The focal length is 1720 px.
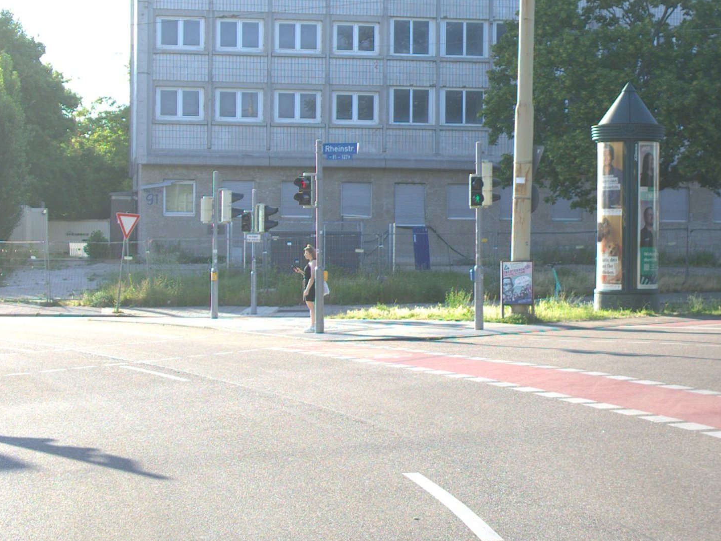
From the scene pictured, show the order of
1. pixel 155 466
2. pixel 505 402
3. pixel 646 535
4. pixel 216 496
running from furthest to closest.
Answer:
pixel 505 402 → pixel 155 466 → pixel 216 496 → pixel 646 535

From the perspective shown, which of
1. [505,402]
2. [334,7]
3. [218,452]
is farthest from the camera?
[334,7]

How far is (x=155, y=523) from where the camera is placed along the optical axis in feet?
32.5

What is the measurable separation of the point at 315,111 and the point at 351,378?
48.1 meters

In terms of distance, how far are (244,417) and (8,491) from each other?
15.6 ft

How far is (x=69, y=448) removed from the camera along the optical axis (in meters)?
13.7

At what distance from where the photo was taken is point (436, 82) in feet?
225

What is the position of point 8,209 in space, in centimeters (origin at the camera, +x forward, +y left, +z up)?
(6709, 1366, 237)

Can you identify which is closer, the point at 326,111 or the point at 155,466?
the point at 155,466

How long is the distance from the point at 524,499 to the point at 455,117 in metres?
58.5

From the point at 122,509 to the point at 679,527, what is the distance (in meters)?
3.33

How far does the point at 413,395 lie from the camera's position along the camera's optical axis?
1783 cm

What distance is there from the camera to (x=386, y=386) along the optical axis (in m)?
19.0

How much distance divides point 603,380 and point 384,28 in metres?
50.0

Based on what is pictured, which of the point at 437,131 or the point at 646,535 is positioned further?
the point at 437,131

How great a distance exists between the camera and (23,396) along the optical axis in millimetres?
18265

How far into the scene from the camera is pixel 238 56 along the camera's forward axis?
67207 millimetres

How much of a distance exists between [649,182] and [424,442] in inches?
1063

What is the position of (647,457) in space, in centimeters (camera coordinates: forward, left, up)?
(1263, -211, -137)

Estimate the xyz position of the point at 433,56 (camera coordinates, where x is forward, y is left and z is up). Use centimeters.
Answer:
(6833, -290, 842)

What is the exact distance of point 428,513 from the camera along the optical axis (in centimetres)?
1017

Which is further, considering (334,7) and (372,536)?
(334,7)

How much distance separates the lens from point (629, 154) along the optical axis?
40014 millimetres
